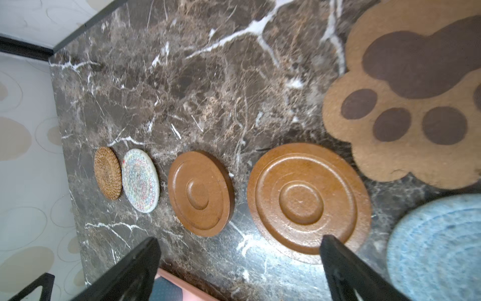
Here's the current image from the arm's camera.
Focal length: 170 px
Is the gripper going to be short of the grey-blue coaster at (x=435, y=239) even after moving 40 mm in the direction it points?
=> No.
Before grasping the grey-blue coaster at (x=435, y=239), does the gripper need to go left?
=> No.
